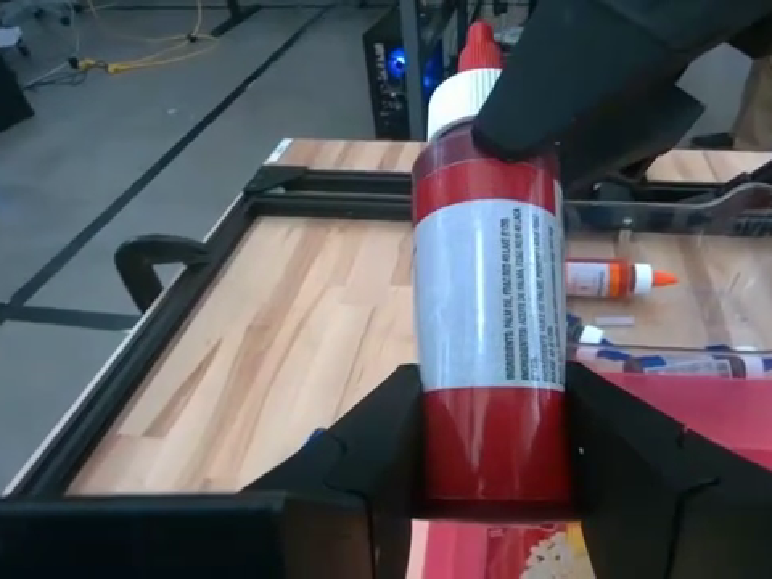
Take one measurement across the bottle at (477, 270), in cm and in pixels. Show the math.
Actual size ~ 3.0 cm
Edge pixels: (415, 272), (562, 268)
Apparent size = sqrt((562 - 415)**2 + (272 - 268)**2) = 147 px
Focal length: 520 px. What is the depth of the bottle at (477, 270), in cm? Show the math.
Depth = focal length * actual size / apparent size = 520 * 3.0 / 147 = 10.6 cm
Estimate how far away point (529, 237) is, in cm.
10.2
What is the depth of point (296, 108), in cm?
311.3
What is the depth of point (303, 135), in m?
2.850
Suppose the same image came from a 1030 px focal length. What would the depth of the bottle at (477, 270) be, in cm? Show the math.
Depth = focal length * actual size / apparent size = 1030 * 3.0 / 147 = 21.0 cm
